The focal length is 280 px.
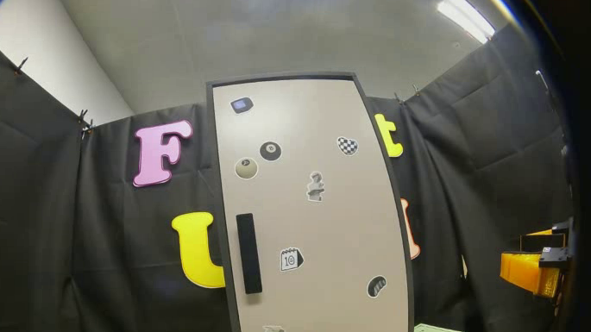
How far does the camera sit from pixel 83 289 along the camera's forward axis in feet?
2.577

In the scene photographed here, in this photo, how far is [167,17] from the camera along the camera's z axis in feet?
6.951

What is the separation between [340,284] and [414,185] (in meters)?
0.850

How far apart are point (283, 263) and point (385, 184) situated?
0.971 ft

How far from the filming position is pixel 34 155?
0.837 m

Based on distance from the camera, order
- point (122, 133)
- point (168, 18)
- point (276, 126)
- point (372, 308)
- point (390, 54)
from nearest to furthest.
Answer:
point (372, 308) < point (276, 126) < point (122, 133) < point (168, 18) < point (390, 54)

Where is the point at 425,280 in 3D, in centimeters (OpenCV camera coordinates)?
(56.1, 49.1, 94.7)

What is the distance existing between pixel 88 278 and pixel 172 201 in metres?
0.551

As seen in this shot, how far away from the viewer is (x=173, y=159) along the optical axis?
1.134 meters

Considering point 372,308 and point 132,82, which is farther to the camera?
point 132,82

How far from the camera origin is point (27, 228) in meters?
0.670

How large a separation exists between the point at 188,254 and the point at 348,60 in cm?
289.8

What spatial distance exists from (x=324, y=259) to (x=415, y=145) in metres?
0.953

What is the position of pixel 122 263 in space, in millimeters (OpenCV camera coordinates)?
(-686, 421, 866)

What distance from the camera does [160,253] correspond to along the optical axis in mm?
902

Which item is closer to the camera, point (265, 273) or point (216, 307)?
point (265, 273)

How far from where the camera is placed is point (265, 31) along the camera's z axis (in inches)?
99.02

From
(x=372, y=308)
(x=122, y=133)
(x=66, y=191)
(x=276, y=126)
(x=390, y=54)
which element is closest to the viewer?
(x=372, y=308)

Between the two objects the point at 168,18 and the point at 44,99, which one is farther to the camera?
the point at 168,18

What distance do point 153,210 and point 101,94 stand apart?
7.885 feet

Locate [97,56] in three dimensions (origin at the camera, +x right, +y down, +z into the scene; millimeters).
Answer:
(-2087, -1583, 2297)

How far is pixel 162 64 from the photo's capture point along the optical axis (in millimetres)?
2669

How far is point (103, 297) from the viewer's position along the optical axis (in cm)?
78.2
